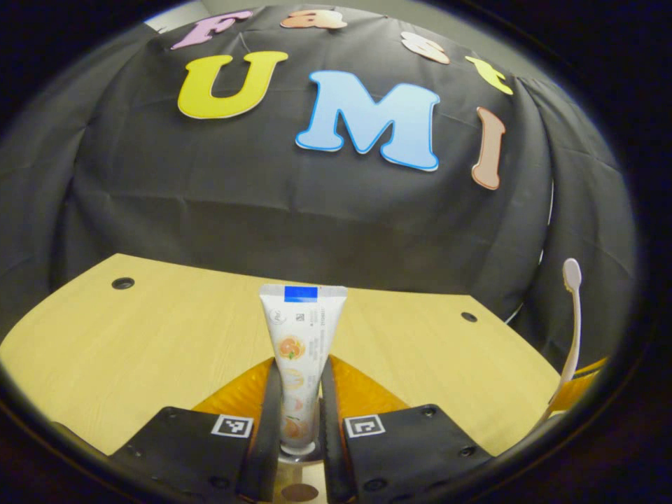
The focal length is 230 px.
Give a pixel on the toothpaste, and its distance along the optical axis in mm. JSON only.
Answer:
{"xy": [299, 349], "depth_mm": 98}

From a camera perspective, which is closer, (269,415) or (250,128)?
(269,415)

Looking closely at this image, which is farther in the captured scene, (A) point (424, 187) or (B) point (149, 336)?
(A) point (424, 187)

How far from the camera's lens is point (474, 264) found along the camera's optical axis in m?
0.649

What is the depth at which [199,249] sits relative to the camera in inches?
20.59

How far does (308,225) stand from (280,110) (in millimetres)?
349

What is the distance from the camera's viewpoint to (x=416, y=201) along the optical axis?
57.3cm

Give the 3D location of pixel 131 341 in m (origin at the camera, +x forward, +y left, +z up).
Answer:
(0.200, 0.296, -0.153)

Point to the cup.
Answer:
(298, 457)

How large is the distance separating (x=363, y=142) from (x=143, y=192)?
0.617m

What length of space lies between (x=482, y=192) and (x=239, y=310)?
759mm

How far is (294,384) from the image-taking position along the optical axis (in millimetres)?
99

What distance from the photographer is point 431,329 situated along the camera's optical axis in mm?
470

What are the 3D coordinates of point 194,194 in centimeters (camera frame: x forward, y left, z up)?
(47.1, 35.5, 17.3)

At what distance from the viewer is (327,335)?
0.100 m

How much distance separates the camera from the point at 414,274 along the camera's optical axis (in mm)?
646

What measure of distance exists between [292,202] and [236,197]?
14.1 cm

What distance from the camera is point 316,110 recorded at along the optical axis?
17.80 inches

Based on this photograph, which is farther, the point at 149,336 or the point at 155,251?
the point at 155,251
